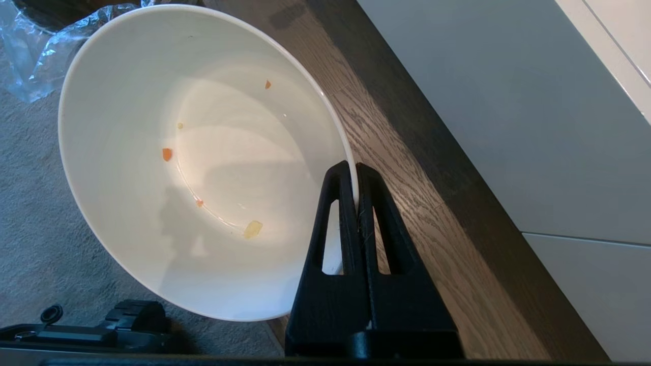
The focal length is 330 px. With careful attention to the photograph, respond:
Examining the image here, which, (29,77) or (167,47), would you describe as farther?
(29,77)

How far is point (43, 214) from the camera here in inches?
25.90

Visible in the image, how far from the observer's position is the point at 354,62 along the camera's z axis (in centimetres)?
70.5

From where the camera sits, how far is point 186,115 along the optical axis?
16.6 cm

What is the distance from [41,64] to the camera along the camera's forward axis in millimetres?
367

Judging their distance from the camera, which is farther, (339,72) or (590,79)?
(339,72)

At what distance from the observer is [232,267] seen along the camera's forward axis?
0.178 metres

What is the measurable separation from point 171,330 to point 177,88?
0.625m

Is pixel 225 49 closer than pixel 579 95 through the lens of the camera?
Yes

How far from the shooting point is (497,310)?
2.148 feet

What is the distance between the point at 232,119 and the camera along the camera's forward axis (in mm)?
169

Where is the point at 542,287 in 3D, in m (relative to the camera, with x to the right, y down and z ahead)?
(0.440, 0.206, 0.659)

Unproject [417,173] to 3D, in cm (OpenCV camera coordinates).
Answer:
(19.0, -2.8, 67.9)

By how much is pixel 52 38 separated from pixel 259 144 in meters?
0.364

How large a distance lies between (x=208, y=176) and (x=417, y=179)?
1.832ft

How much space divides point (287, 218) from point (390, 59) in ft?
2.038

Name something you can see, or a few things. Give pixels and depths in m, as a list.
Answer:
- dish (203, 162): 0.177 m

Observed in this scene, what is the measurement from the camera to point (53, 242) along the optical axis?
2.139ft
